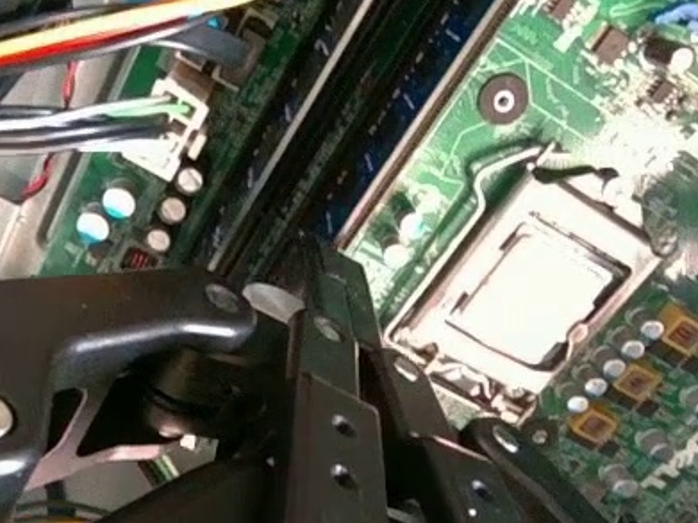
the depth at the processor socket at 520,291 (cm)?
19cm
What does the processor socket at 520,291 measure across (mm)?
61mm
